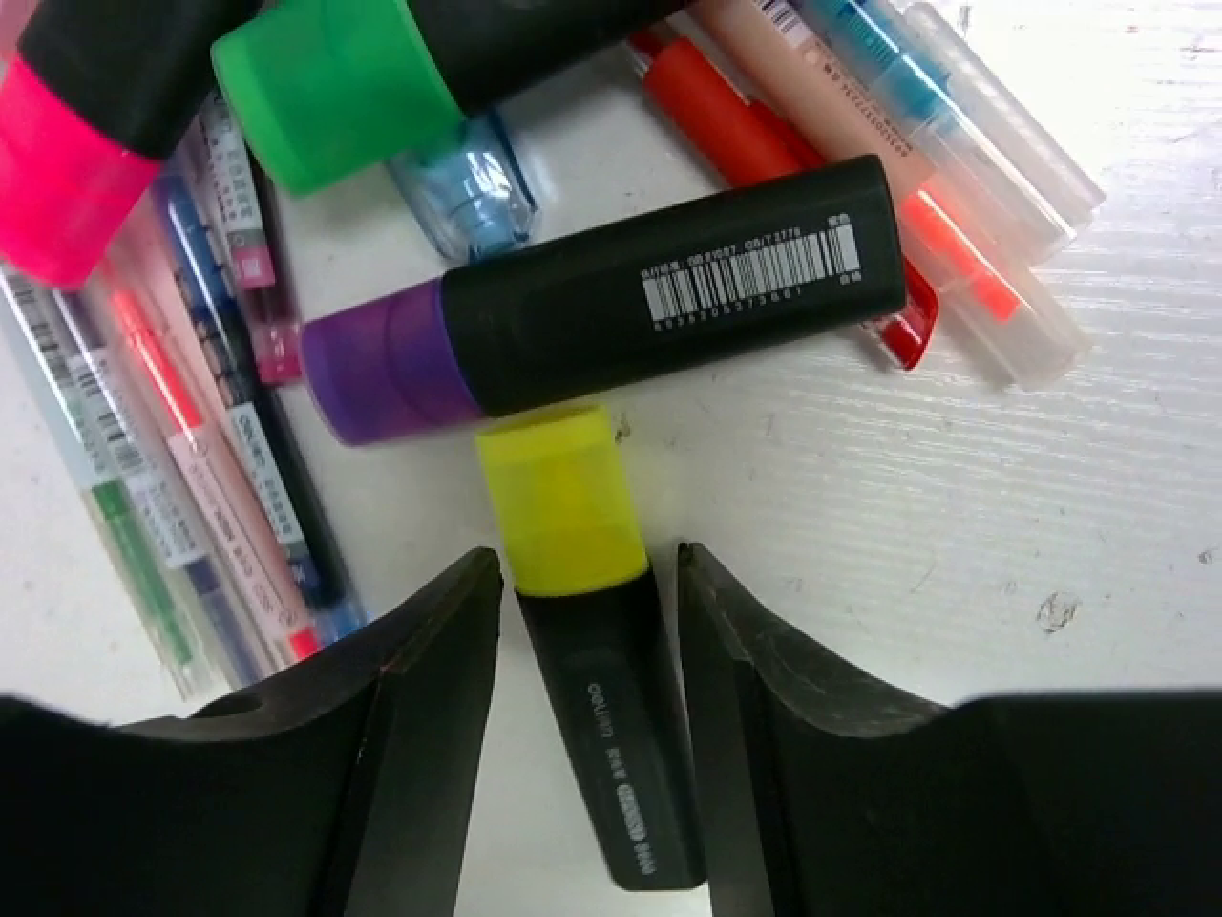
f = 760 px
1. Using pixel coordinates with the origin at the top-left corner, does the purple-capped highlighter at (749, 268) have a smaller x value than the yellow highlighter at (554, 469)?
no
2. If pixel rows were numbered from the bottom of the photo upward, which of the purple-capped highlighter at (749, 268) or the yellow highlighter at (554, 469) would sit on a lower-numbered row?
the yellow highlighter
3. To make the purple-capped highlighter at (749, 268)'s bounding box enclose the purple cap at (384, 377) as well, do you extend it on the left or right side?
left
